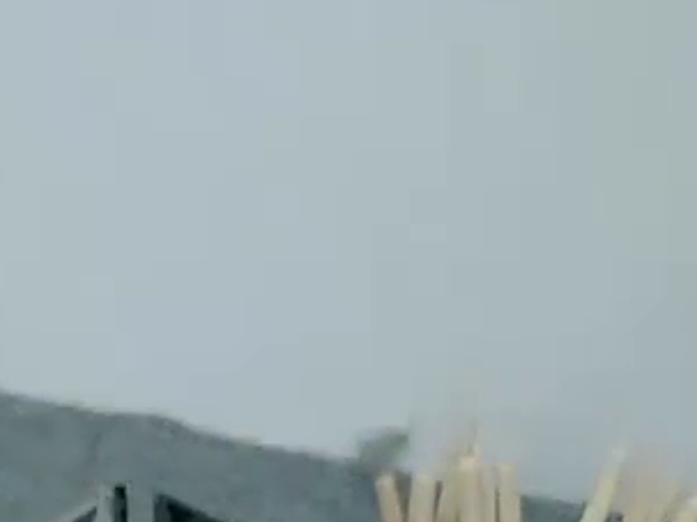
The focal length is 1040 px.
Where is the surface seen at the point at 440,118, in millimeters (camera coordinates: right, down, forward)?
(40, -63, 476)

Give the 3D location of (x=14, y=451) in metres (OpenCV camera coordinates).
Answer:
(-0.155, 0.089, 0.468)

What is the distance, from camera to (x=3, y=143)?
488mm

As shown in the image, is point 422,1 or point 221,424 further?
point 221,424

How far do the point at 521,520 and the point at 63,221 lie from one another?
26.2cm

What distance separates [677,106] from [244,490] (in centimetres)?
25.3

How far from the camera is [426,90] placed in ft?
1.55

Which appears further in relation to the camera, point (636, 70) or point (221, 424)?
point (221, 424)

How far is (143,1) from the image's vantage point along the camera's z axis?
458 millimetres

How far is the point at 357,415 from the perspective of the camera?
0.55 m

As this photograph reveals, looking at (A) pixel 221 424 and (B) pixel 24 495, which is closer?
(B) pixel 24 495

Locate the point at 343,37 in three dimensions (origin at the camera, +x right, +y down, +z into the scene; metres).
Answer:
(-0.003, -0.096, 0.462)

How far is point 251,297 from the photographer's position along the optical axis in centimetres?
52.1

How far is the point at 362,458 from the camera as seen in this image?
516 millimetres

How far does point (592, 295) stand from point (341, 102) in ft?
0.50

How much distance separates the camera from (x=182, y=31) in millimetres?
463

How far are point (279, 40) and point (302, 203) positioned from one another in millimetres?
78

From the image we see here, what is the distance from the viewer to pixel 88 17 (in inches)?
18.15

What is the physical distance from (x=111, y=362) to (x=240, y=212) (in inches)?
4.52

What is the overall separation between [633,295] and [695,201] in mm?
52

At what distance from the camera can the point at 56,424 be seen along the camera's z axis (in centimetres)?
49.0
